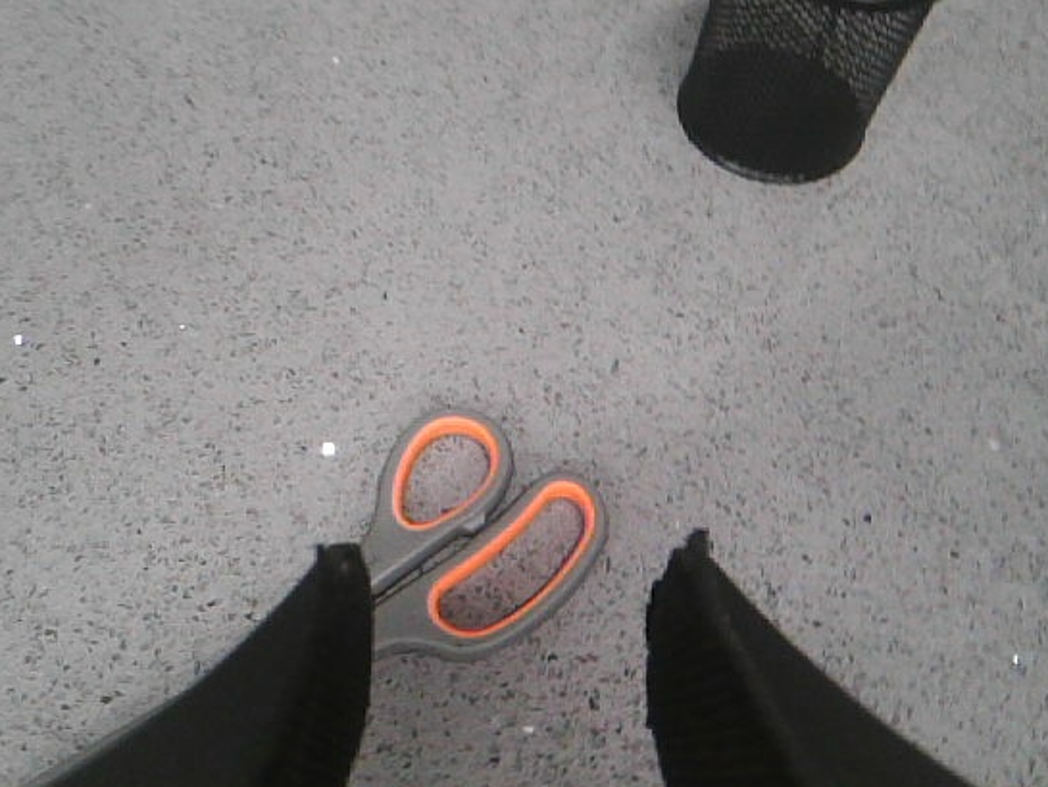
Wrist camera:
I'd like to know the width of the scissors at pixel <422, 560>. 8 centimetres
Camera distance of the scissors at pixel <422, 560>? 30 centimetres
